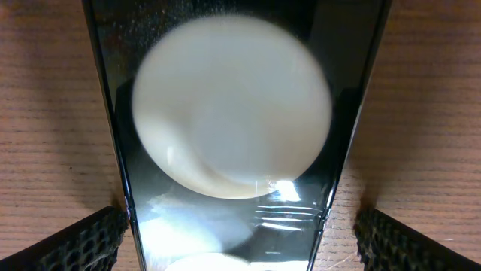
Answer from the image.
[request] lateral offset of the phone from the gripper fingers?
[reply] Right 7 mm.
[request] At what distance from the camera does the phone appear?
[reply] Approx. 90 mm.
